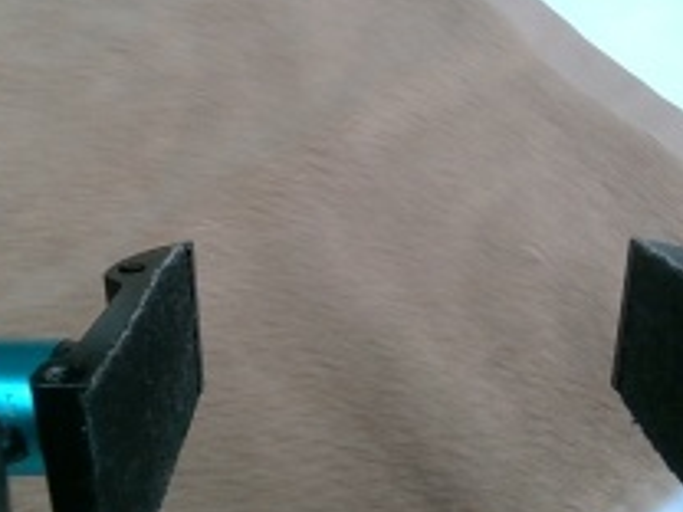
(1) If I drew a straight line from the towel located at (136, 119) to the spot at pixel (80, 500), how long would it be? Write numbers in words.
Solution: seventeen centimetres
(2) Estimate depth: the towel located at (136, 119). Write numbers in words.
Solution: twenty-two centimetres
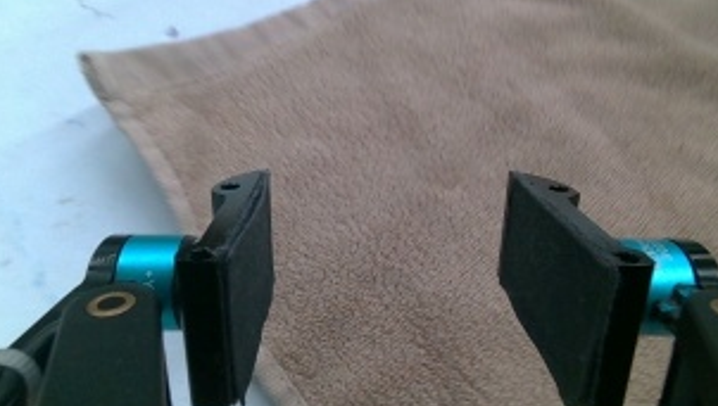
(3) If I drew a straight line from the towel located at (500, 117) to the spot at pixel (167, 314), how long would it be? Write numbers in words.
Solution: seventeen centimetres
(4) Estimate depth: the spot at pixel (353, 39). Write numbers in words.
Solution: twenty-three centimetres
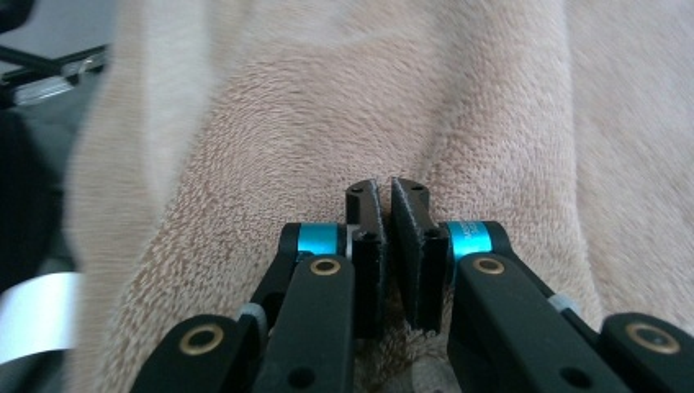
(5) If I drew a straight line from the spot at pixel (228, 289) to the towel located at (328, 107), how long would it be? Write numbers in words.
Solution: eight centimetres
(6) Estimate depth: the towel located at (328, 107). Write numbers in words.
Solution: fifteen centimetres
